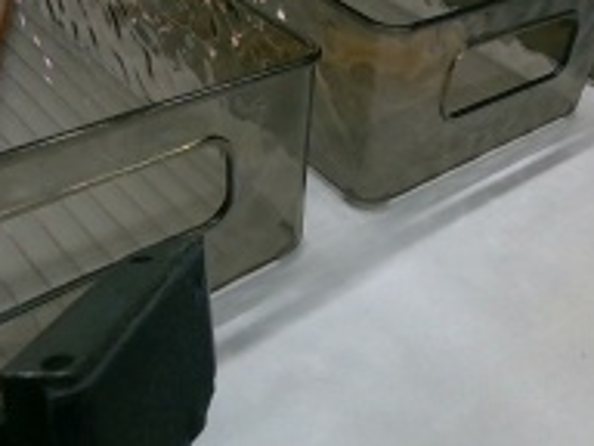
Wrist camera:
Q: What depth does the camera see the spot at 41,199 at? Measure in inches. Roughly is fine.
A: 7 inches
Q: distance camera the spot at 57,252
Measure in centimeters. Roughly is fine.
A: 23 centimeters
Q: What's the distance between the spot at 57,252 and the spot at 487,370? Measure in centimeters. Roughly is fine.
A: 15 centimeters
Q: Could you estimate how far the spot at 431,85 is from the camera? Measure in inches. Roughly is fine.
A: 9 inches
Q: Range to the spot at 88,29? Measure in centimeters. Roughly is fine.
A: 33 centimeters
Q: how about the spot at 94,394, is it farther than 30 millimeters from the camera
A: yes
